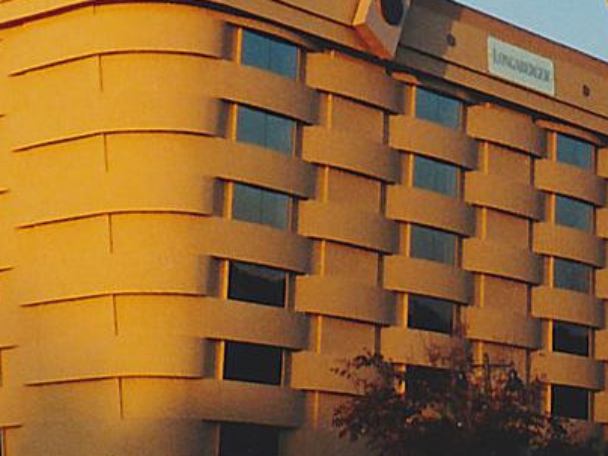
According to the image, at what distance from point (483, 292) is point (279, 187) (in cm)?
1377

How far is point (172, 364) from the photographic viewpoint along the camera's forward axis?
181ft

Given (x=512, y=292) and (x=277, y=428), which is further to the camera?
(x=512, y=292)

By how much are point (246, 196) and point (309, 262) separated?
12.9ft

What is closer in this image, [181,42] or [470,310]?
[181,42]

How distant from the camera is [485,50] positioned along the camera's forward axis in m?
69.1

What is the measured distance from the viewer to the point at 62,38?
187 feet

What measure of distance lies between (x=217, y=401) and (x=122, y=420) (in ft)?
10.6

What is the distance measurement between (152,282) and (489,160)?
2008 cm

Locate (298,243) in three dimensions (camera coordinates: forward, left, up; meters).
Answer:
(59.43, 0.19, -0.52)

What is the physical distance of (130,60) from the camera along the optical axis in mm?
55931

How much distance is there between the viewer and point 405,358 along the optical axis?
63.9m

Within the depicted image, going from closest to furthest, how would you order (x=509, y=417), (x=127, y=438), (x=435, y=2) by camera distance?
(x=509, y=417)
(x=127, y=438)
(x=435, y=2)

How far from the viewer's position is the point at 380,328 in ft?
208

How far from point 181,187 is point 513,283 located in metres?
20.1

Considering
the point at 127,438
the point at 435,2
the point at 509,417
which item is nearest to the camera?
the point at 509,417

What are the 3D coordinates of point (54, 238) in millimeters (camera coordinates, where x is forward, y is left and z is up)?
(56963, 8346, -366)

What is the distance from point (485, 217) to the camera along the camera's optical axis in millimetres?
69505

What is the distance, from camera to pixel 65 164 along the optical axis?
56.8m

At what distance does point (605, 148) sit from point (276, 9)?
80.3 feet

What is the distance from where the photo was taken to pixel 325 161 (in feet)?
200

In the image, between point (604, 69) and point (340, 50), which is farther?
point (604, 69)

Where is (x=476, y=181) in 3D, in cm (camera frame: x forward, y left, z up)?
(6890, -685, 188)
